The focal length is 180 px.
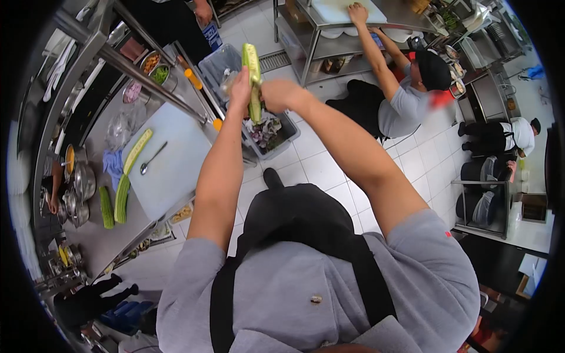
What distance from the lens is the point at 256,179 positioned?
54.24 inches

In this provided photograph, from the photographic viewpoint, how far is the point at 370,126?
5.223 feet

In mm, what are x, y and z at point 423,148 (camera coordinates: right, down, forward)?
(1469, -206, 1500)

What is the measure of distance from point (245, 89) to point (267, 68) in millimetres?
1316

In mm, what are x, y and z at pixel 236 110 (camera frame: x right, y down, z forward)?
(-115, -137, 402)

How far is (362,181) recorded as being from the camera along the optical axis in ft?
0.93

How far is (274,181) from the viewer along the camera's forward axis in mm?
1377

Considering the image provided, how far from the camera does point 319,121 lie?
0.31 meters

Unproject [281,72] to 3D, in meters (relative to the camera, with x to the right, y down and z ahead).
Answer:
(-0.032, -0.839, 1.428)

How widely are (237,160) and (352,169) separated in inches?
9.00

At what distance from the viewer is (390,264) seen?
153mm

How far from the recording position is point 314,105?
1.023ft

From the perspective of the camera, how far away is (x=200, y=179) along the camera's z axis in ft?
1.07

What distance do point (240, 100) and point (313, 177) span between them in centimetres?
109.6

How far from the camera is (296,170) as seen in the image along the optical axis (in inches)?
56.70
